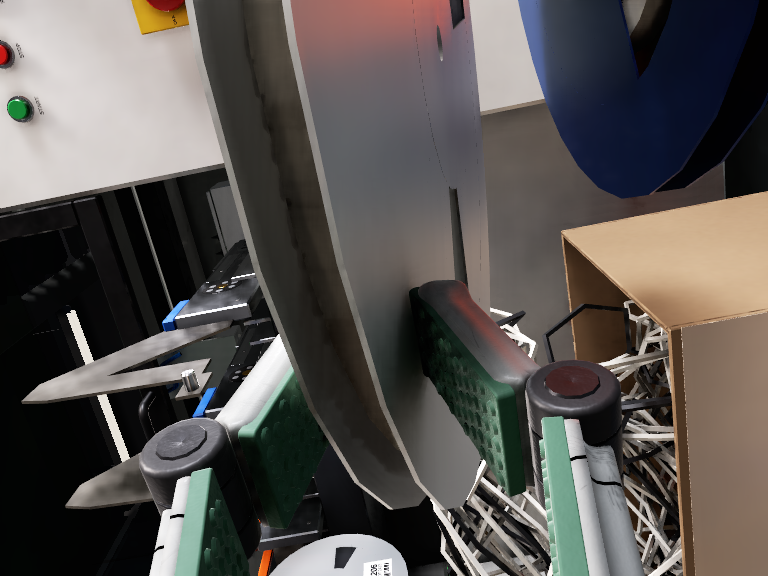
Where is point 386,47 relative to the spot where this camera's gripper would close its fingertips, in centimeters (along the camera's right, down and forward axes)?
(0.1, -7.2, -0.3)

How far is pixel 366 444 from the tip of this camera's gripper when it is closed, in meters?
0.025

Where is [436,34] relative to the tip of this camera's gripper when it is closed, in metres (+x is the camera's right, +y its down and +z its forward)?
(0.019, -0.107, 0.082)

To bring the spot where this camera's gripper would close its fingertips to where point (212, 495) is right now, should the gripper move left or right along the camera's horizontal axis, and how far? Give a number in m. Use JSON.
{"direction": "left", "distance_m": 0.028}

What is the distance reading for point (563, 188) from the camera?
93.2cm

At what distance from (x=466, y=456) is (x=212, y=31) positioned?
17.2 cm

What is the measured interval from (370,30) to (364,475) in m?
0.103

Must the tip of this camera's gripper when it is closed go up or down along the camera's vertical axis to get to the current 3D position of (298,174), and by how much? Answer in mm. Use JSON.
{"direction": "up", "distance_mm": 36}

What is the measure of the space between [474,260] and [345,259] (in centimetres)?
20.4

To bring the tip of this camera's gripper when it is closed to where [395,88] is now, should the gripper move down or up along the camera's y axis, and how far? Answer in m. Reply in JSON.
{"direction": "up", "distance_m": 0.064}

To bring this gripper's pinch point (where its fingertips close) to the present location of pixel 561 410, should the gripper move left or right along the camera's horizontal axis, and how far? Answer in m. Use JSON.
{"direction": "right", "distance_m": 0.029}

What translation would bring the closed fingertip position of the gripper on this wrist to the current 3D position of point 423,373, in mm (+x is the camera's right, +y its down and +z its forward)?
(10, 6, 10)

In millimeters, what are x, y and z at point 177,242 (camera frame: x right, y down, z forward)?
(-521, -115, 1669)

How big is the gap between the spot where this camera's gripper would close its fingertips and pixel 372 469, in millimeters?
33

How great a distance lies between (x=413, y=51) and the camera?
0.623 feet

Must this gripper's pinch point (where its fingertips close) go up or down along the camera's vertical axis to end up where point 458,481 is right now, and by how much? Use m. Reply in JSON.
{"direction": "down", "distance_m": 0.046}

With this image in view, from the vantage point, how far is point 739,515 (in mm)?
529

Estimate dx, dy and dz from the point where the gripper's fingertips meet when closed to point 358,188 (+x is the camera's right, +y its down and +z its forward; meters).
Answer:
(-0.005, -0.034, -0.037)

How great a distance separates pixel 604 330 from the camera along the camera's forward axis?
0.797 m

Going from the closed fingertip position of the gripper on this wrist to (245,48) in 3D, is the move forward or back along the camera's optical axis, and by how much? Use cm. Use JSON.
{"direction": "back", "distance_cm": 4.4}
